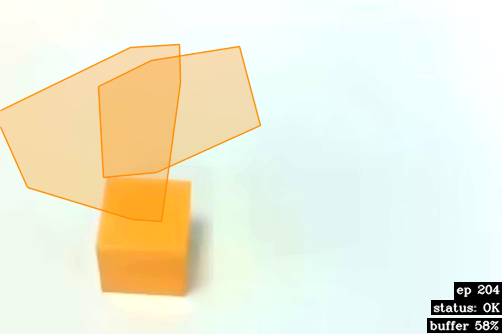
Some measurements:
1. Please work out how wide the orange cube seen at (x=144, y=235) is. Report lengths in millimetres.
41 mm
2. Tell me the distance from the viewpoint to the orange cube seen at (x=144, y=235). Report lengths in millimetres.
378 mm
